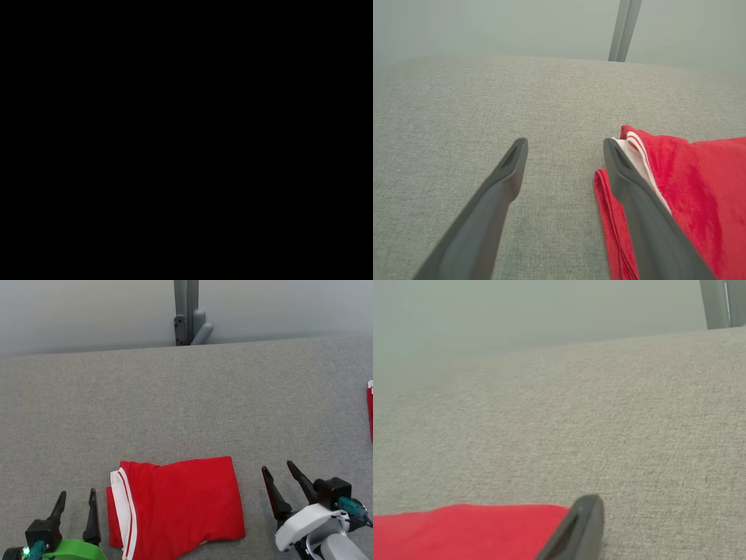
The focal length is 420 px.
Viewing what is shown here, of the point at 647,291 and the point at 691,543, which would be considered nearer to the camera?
the point at 691,543

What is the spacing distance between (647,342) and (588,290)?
1.254 feet

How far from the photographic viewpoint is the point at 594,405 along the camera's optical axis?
12.70 inches

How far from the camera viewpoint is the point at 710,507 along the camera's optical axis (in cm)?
19.5

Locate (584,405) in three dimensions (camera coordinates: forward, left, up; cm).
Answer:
(32.8, -2.0, 1.1)

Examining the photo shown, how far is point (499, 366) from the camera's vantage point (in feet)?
1.583

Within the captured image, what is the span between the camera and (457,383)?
0.467 meters

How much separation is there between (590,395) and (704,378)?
0.090 meters

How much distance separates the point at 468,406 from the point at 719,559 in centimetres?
28.0

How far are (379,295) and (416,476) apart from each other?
29.54 inches

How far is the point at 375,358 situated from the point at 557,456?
36.43 inches

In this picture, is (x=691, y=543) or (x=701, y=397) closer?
(x=691, y=543)

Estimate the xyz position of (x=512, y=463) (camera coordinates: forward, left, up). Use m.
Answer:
(0.292, 0.029, -0.029)

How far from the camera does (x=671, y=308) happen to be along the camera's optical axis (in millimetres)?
717

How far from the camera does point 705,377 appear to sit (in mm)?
303

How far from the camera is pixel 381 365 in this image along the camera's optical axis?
1108 millimetres

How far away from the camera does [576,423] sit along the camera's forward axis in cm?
30.8

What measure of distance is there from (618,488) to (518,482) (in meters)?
0.070

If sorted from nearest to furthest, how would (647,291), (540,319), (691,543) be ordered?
(691,543) → (647,291) → (540,319)

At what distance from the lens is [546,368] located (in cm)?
42.8

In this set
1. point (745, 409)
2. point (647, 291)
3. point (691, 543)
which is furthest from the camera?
point (647, 291)

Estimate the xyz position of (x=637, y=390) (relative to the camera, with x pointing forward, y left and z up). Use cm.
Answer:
(32.0, -5.8, 2.2)
